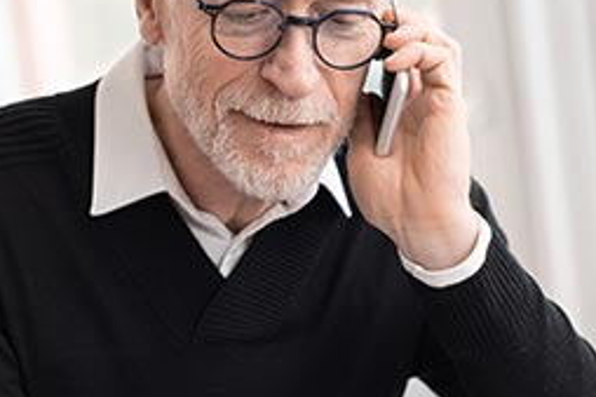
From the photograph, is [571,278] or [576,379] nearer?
[576,379]

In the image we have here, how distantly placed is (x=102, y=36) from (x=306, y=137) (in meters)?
1.96

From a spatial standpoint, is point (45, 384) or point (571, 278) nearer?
point (45, 384)

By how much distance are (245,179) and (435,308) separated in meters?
0.21

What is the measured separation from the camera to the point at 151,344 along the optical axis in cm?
174

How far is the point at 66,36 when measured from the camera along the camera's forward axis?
3.66m

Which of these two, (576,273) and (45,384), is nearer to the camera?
(45,384)

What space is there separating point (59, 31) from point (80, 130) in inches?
74.6

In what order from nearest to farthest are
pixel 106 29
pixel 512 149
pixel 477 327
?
pixel 477 327 < pixel 512 149 < pixel 106 29

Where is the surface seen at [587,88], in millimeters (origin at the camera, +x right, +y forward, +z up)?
(478, 2960, 183)

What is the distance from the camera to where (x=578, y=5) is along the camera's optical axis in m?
2.94

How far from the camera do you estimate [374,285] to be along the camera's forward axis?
1806 millimetres

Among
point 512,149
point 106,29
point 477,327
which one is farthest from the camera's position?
point 106,29

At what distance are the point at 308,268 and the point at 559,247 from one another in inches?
49.9

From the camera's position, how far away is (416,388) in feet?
10.6

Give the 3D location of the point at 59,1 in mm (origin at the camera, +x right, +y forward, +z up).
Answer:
(-469, 3649, 389)

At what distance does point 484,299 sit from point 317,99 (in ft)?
0.77

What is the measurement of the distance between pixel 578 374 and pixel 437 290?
0.16 m

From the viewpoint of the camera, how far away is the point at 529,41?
9.59 feet

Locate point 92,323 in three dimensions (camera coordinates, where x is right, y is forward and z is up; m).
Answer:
(-0.19, 1.73, -0.12)

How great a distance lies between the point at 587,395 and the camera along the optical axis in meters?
1.66

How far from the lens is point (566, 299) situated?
9.82ft

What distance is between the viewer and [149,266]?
68.9 inches
